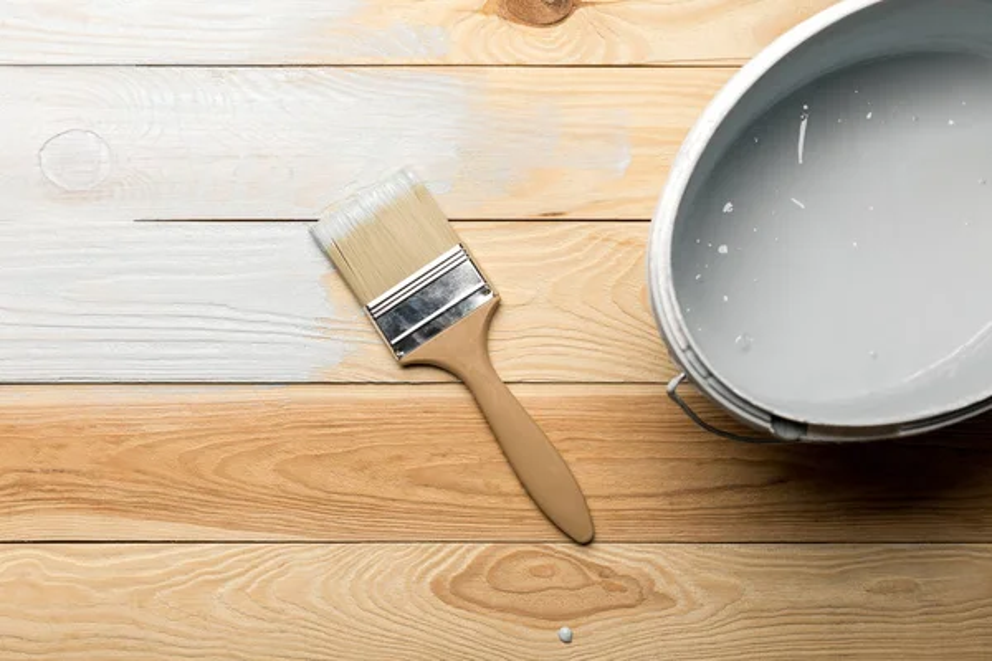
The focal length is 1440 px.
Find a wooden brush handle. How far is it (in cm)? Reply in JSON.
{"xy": [510, 422], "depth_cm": 79.0}
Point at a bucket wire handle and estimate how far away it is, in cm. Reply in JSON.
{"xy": [703, 422], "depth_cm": 77.9}
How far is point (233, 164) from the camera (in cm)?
81.7
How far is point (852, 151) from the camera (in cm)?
75.1
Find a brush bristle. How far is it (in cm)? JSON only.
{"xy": [384, 235], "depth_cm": 79.6}
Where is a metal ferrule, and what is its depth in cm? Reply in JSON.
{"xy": [430, 301], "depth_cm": 79.4}
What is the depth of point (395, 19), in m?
0.82
